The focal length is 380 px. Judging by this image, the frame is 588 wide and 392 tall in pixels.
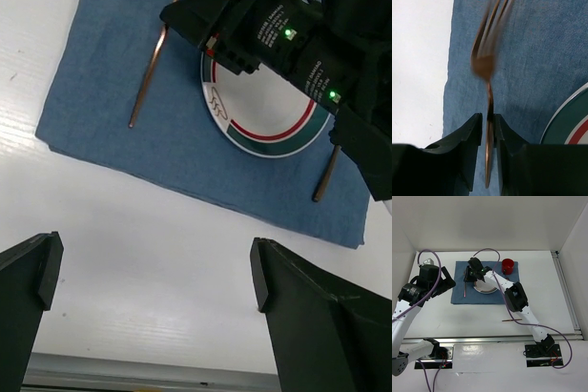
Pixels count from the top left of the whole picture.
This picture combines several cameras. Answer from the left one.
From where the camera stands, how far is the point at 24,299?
0.118 metres

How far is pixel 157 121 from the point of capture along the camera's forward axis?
416mm

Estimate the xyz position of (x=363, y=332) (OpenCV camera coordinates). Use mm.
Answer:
(31, 25, 70)

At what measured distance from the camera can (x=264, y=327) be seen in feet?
1.717

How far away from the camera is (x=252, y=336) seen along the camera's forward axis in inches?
20.25

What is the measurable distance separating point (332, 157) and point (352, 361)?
0.495 metres

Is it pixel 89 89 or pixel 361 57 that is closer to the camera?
pixel 361 57

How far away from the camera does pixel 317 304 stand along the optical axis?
90 millimetres

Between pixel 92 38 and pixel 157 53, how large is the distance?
0.236 ft

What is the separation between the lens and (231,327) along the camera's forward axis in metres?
0.497

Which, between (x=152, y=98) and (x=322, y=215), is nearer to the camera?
(x=152, y=98)

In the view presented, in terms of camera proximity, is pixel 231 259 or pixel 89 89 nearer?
pixel 89 89

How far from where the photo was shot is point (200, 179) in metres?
0.443

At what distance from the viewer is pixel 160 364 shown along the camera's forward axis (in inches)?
17.96

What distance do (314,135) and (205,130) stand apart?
0.502 ft

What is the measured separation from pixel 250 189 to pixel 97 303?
230mm

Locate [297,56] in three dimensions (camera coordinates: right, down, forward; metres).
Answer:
(0.080, -0.109, 0.301)
